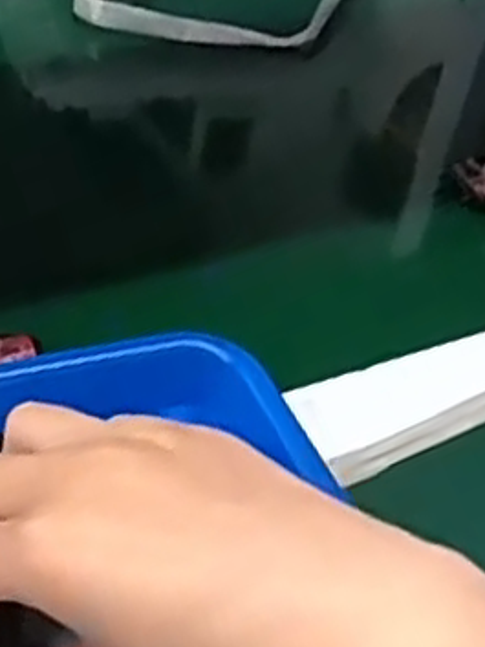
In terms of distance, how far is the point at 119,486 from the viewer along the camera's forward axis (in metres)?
0.291

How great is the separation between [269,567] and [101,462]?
0.053 m

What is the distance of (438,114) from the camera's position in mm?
1098

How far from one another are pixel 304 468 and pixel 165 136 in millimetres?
1665

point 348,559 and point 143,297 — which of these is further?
point 143,297

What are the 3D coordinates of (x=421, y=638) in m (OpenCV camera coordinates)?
(0.040, 0.072, 0.272)

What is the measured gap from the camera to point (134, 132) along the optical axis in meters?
2.015

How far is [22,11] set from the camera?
0.836 meters

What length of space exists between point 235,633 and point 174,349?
0.197m

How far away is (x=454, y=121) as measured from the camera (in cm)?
107.4

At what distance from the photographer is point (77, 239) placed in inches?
79.42

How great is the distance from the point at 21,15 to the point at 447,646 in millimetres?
677

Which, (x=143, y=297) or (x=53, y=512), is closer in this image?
(x=53, y=512)

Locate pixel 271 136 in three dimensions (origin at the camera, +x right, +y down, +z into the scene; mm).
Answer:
(49, -319, 1936)

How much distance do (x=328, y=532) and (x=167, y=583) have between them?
4.1 cm

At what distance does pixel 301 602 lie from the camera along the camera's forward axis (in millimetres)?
274

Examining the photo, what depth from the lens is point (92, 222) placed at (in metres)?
2.030

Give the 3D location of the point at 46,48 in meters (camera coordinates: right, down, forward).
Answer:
(-0.150, -0.211, 0.851)

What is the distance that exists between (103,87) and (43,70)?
50 mm

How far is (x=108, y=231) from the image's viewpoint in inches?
80.32
